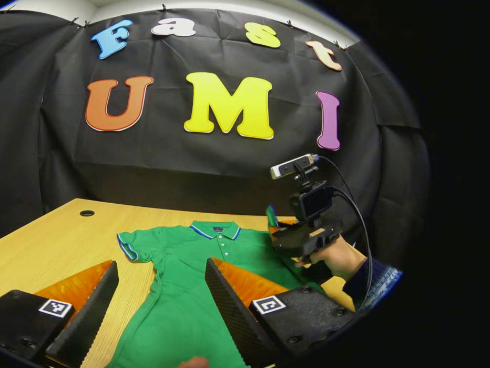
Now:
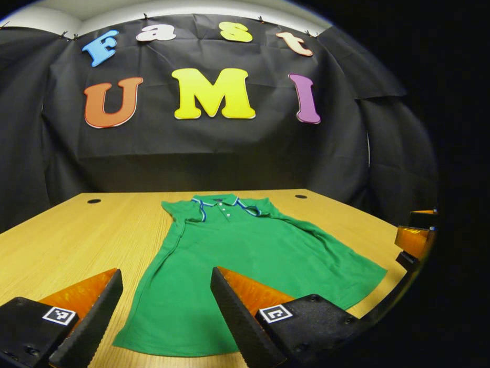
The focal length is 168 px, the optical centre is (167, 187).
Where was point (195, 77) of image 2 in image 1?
[212, 83]
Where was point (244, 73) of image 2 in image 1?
[268, 85]
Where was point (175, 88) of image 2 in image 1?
[188, 94]
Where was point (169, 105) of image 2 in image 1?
[179, 113]
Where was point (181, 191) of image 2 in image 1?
[180, 214]
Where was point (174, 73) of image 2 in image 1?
[189, 76]
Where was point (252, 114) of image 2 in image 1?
[270, 134]
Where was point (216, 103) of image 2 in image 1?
[232, 118]
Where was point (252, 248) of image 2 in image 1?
hidden
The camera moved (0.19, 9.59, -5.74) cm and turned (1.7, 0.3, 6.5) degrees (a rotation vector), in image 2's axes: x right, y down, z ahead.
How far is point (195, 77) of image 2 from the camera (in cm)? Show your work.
In image 1: (212, 83)
Lens distortion: too large to triangulate
Depth ≈ 57.7 cm
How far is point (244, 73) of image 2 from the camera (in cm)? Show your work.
In image 1: (268, 85)
Lens distortion: too large to triangulate
Depth ≈ 54.9 cm
